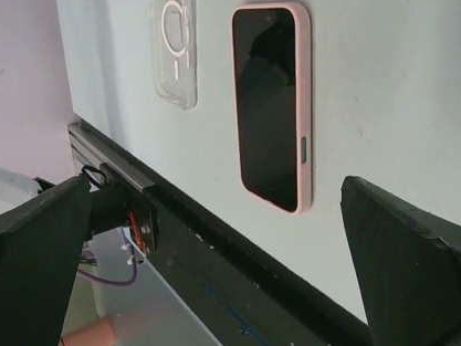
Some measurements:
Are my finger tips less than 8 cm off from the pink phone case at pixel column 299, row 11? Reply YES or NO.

NO

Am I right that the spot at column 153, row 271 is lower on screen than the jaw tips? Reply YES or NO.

YES

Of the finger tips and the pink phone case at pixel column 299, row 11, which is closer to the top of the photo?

the pink phone case at pixel column 299, row 11

